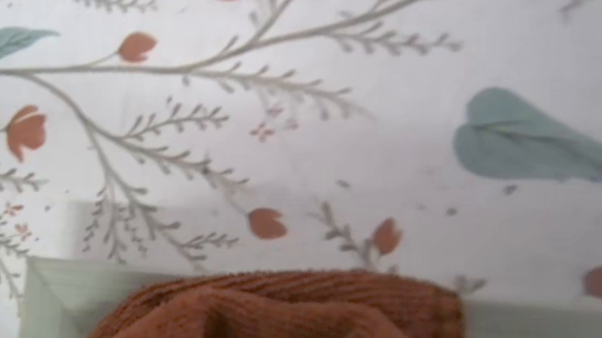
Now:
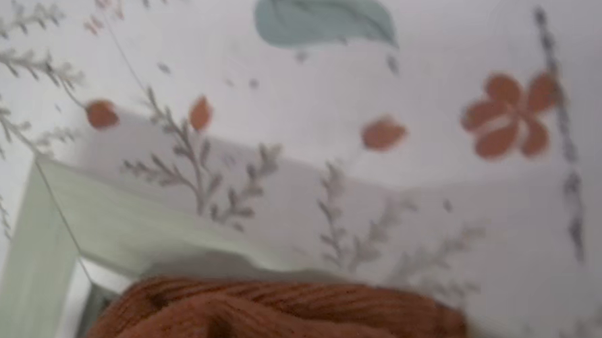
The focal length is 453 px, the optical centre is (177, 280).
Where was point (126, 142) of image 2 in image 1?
[293, 254]
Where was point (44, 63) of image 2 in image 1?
[201, 164]
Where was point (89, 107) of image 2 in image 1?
[252, 215]
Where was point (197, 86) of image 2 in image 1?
[383, 206]
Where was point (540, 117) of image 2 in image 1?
out of view
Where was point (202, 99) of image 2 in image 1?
[390, 221]
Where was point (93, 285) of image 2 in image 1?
out of view
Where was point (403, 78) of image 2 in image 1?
out of view
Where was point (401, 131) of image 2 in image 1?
out of view
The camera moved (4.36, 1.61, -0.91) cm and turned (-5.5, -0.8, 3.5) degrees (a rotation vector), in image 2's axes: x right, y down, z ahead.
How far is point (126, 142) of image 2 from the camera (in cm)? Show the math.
Same point in image 1: (293, 254)
Lens distortion: small, but non-square pixels can throw off triangulation
Depth by eye ≈ 12.0 cm
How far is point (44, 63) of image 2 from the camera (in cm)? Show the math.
Same point in image 1: (201, 164)
Lens distortion: small, but non-square pixels can throw off triangulation
Depth by eye ≈ 12.8 cm
